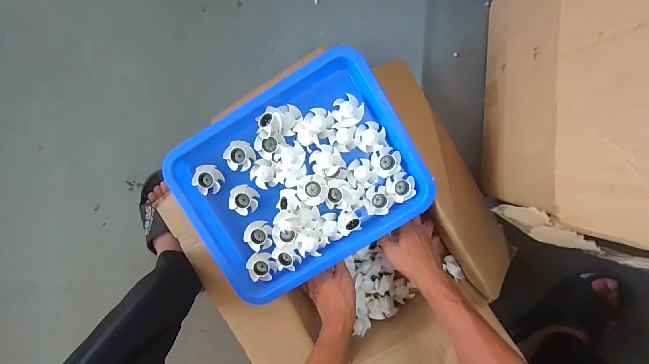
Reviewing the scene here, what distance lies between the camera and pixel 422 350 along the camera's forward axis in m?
0.43

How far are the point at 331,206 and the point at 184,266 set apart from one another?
0.888ft

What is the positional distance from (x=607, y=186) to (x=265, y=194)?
1.241 feet

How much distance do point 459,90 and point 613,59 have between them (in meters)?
0.29

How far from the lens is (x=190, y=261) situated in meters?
0.50

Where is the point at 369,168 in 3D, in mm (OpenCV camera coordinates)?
(67, -20, 421)

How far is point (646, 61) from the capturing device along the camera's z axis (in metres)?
0.20

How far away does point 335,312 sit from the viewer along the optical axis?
401mm

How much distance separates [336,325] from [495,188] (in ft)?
1.08

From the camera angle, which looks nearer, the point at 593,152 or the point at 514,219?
the point at 593,152

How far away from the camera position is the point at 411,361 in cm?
42.9

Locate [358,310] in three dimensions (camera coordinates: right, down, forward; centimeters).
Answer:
(6.6, 24.4, 54.0)

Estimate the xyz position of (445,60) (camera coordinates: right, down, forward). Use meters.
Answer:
(0.216, -0.218, 0.506)

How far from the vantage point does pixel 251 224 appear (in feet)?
1.40

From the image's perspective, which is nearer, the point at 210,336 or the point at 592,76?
the point at 592,76

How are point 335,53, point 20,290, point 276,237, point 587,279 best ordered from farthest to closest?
point 20,290
point 587,279
point 276,237
point 335,53

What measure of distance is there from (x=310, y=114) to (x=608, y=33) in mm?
309

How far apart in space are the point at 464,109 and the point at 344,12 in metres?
0.28

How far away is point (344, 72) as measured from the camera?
0.40 m

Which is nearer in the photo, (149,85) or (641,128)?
(641,128)

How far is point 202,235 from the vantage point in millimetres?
422

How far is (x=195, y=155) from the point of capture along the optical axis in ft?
1.36

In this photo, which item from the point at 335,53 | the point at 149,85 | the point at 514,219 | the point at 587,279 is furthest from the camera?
the point at 149,85
